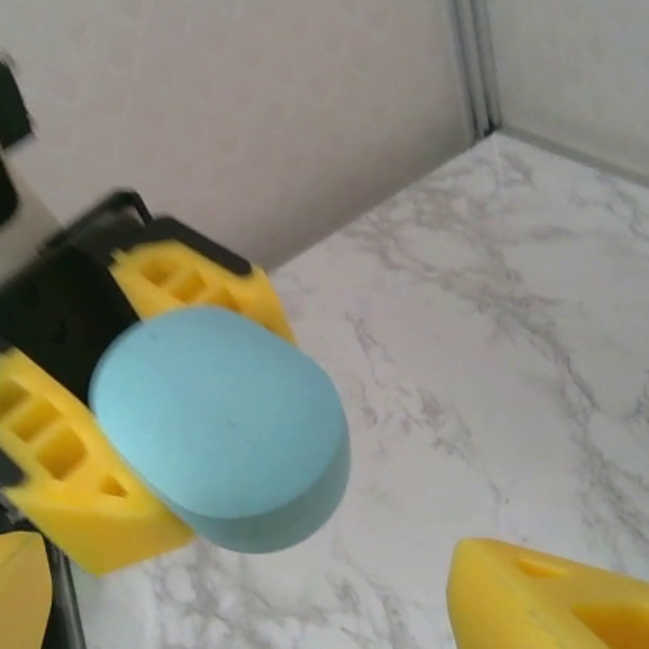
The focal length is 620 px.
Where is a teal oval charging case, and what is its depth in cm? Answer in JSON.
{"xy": [219, 413], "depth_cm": 11.9}
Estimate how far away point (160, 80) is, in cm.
67.4
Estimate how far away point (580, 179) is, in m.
0.69
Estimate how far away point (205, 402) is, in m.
0.12
